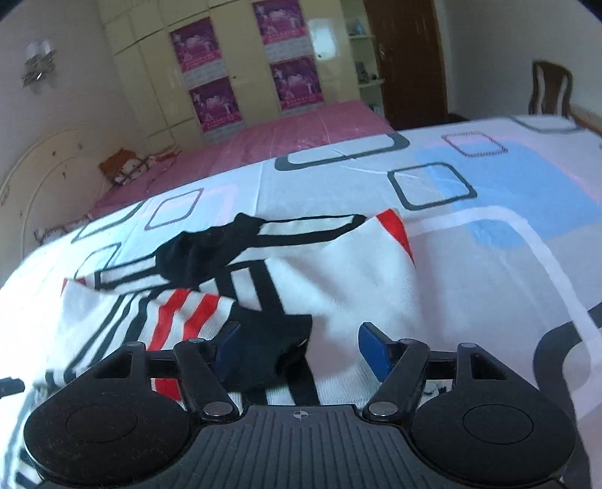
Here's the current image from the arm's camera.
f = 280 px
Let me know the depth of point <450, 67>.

Roughly 218.1 cm.

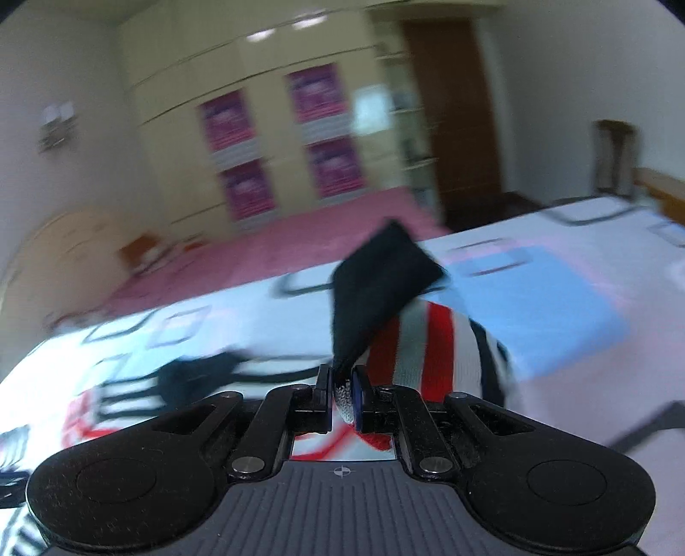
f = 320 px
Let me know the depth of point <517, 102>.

Roughly 215.1 cm.

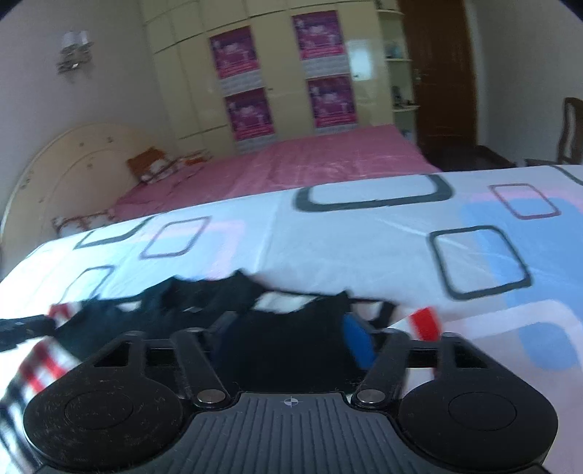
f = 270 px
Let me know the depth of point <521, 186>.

Roughly 31.2 cm.

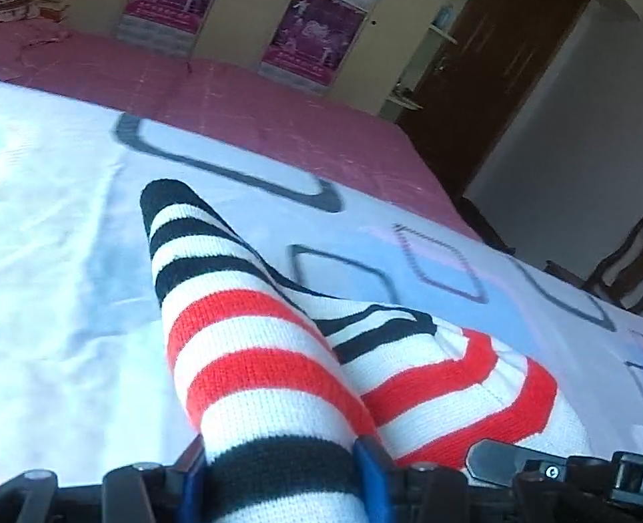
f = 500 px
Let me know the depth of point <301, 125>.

Roughly 149.1 cm.

